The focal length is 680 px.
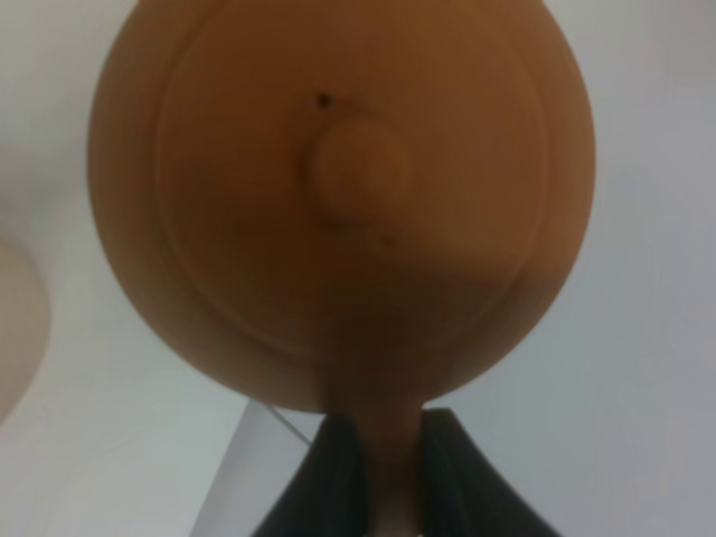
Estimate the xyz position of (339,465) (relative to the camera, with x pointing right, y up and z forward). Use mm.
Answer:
(-3, -27, 96)

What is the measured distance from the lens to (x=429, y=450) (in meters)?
0.101

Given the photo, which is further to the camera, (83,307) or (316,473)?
(83,307)

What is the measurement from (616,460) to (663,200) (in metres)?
0.118

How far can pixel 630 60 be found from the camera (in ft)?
0.959

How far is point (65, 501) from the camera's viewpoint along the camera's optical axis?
1.114 ft

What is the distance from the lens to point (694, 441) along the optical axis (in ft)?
0.968

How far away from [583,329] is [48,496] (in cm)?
26.2

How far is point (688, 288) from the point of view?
291 mm

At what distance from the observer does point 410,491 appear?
0.341ft

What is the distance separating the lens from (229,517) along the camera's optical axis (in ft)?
1.447

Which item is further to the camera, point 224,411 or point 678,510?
point 224,411

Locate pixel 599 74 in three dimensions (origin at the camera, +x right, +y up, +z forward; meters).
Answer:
(0.104, 0.085, 0.299)

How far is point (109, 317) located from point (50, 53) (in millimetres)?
118

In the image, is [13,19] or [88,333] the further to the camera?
[88,333]

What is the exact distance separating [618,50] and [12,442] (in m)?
0.299

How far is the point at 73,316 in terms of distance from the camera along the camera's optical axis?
0.860ft

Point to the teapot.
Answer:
(337, 201)
